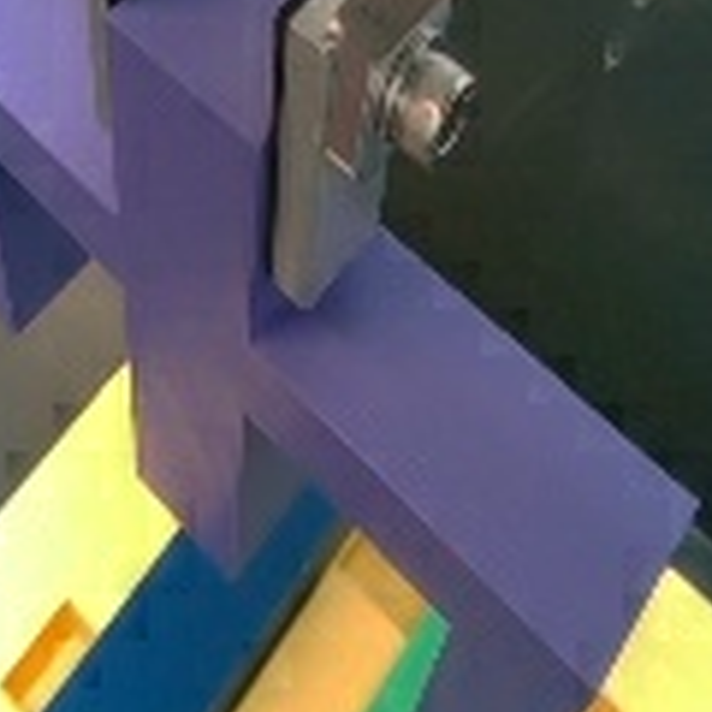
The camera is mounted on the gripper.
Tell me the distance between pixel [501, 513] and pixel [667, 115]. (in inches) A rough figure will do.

I get 10 in.

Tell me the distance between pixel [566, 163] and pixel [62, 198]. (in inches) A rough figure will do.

I get 11 in.

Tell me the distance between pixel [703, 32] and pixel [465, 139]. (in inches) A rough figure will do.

I get 4 in.

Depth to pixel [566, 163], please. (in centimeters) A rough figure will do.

That's 40 cm.

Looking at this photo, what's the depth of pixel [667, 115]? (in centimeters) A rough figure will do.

37 cm from the camera.

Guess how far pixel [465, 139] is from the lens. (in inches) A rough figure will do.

About 17 in from the camera.

